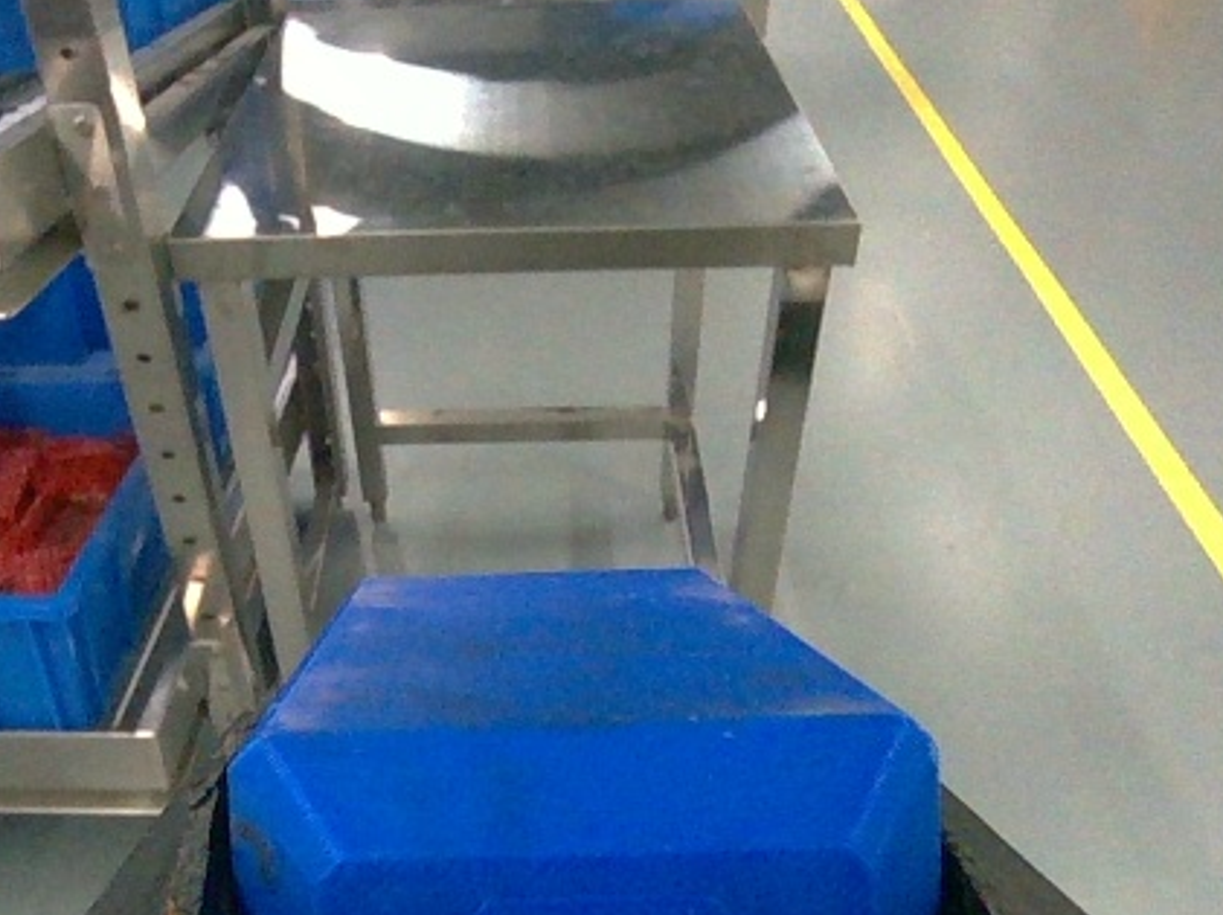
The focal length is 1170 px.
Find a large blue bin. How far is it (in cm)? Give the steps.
Pixel: (594, 797)
Endpoints: (236, 869), (936, 873)
Apparent size = √((936 - 236)² + (873 - 869)²) = 700 px
Real size ≈ 4.4 cm
Distance from the camera = focal length · real size / apparent size = 1170 · 4.4 / 700 = 7.4 cm
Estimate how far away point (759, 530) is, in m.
1.127
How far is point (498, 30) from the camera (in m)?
1.373
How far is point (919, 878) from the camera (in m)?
0.074
